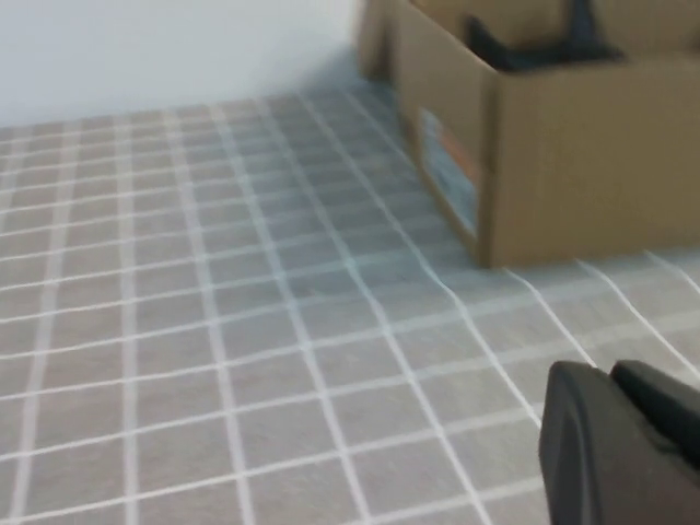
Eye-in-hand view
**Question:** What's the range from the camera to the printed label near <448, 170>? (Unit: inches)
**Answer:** about 18.1 in

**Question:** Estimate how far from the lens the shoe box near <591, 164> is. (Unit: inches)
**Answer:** about 15.7 in

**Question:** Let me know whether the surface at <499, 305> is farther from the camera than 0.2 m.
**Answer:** yes

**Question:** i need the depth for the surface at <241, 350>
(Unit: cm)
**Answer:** about 37.4 cm

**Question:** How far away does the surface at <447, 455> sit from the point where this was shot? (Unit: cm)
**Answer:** about 30.8 cm

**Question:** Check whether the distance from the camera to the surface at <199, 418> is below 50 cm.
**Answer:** yes

